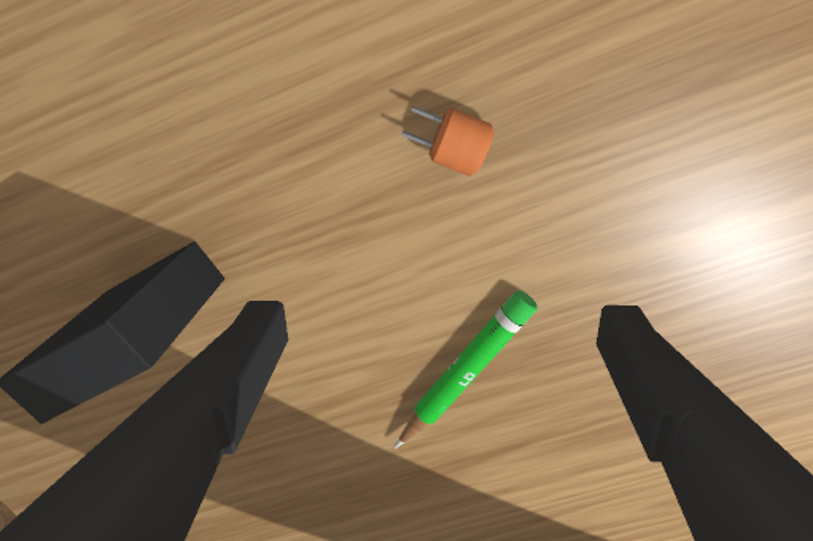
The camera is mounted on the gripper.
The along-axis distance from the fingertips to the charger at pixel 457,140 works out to 137 mm.
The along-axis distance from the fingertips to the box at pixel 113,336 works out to 73 mm.
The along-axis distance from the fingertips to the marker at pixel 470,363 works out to 142 mm.
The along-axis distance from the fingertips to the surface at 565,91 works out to 159 mm.
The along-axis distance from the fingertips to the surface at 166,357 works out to 156 mm.
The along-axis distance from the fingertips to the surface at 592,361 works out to 158 mm.
